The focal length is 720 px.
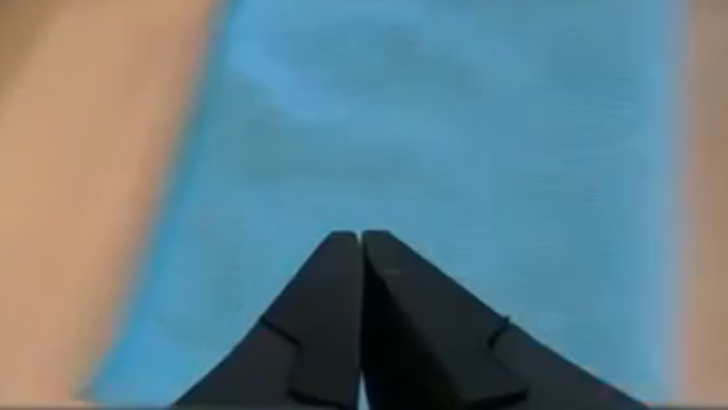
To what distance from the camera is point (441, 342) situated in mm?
73

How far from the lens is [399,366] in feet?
0.251

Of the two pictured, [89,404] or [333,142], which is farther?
[333,142]

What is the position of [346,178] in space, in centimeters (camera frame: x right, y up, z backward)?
(-0.6, 0.9, -22.7)

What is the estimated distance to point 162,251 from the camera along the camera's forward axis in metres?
0.218

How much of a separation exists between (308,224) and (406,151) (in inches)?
1.54

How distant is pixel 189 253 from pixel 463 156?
91mm

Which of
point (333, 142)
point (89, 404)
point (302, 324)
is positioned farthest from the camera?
point (333, 142)

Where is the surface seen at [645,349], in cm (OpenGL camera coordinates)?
(7.5, -3.8, -20.5)

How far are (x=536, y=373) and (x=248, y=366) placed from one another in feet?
0.086

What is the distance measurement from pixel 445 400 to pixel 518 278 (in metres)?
0.153

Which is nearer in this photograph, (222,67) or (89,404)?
(89,404)

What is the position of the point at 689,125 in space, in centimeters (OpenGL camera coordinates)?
(10.2, 2.6, -23.8)

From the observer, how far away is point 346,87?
24.1 cm

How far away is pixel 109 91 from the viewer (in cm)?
24.4

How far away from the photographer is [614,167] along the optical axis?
22.7 centimetres

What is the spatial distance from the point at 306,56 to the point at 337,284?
0.566ft

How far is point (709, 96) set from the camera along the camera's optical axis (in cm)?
24.2

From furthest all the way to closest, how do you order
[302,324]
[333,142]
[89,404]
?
[333,142]
[89,404]
[302,324]

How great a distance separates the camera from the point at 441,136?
0.763ft

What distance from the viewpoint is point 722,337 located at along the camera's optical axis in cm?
20.9

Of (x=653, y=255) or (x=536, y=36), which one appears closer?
(x=653, y=255)

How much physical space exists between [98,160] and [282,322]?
0.179 metres
